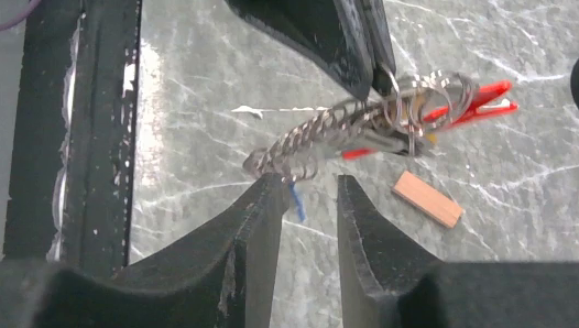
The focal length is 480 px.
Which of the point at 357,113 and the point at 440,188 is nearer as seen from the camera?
the point at 357,113

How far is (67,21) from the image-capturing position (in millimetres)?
532

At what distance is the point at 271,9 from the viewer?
188mm

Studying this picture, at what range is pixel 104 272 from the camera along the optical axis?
49.6 centimetres

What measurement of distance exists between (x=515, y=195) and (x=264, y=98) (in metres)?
0.300

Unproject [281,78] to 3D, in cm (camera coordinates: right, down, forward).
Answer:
(-0.9, -9.6, 53.4)

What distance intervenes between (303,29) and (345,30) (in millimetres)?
28

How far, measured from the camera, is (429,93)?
0.515 ft

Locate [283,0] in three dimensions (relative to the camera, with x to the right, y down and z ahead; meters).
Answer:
(-0.002, -0.064, 0.182)

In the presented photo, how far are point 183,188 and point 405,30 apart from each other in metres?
0.310

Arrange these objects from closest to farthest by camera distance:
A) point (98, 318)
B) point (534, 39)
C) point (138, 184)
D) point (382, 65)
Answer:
point (98, 318)
point (382, 65)
point (138, 184)
point (534, 39)

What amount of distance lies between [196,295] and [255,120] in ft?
1.532

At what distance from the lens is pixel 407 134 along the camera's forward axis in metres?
0.156

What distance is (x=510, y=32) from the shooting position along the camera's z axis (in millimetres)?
550

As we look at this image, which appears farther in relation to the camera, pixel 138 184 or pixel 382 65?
pixel 138 184

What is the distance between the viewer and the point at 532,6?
55.7cm

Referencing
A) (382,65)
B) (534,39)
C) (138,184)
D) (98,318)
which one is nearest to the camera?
(98,318)

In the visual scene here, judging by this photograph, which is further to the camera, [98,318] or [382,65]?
[382,65]

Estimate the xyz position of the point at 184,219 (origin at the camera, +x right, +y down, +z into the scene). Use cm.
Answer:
(-10.7, 5.6, 50.7)

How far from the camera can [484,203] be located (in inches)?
20.38

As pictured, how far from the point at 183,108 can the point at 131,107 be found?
5.5 cm

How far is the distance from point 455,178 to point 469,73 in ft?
0.417

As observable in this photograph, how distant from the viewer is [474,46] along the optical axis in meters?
0.546
